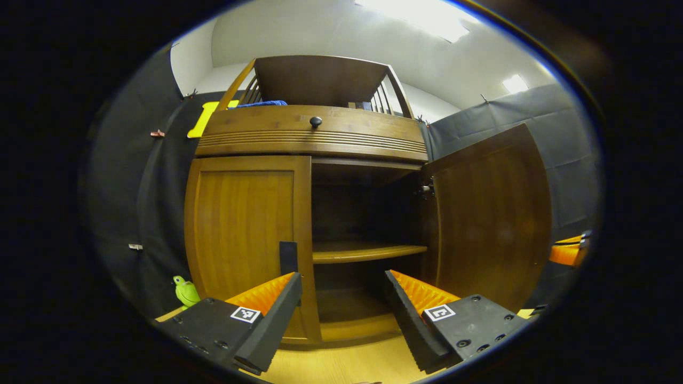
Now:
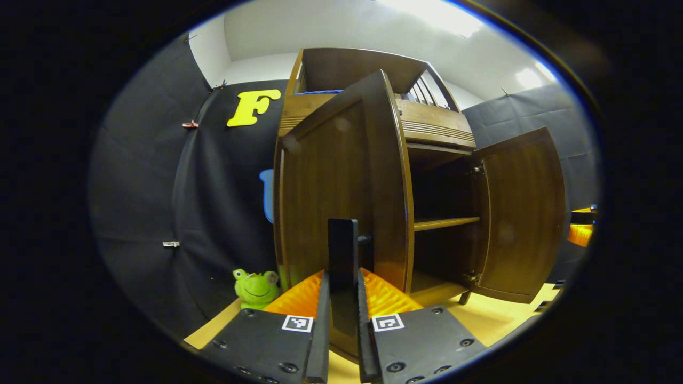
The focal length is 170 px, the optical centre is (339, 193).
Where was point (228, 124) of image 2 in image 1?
[188, 135]
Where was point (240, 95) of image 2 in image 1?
[204, 105]
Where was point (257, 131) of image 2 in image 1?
hidden
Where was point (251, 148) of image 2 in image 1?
hidden
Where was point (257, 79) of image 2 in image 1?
[225, 88]
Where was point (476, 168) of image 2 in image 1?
[425, 187]
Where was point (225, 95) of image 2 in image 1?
[191, 105]
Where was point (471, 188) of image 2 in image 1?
[420, 210]
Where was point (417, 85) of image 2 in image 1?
[377, 92]
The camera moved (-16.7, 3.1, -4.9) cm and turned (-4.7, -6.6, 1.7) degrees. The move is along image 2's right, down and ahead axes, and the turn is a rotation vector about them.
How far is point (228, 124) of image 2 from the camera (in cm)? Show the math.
In image 1: (188, 135)
Lens distortion: too large to triangulate
Depth ≈ 74.1 cm
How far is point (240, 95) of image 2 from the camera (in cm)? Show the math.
In image 1: (204, 105)
Lens distortion: too large to triangulate
Depth ≈ 77.9 cm
